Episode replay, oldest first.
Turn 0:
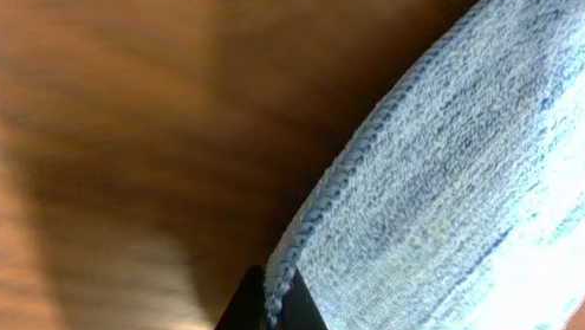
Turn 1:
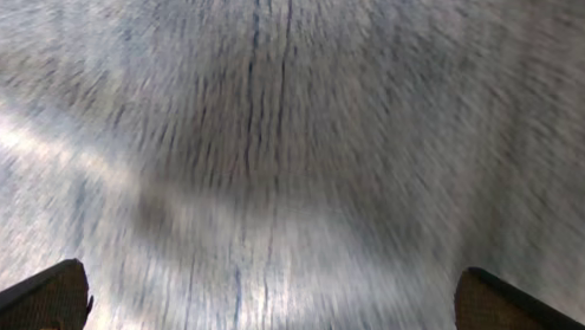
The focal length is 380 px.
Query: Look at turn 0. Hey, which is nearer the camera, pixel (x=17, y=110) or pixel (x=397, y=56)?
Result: pixel (x=17, y=110)
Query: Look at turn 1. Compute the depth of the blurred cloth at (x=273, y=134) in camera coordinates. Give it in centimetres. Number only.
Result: 11.0
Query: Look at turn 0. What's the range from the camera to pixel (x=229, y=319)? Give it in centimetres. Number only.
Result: 7.0
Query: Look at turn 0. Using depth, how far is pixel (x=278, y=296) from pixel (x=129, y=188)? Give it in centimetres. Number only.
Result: 3.7
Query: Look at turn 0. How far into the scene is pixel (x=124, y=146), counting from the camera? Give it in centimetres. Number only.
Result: 7.1
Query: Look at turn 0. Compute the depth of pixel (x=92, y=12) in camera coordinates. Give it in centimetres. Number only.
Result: 5.9
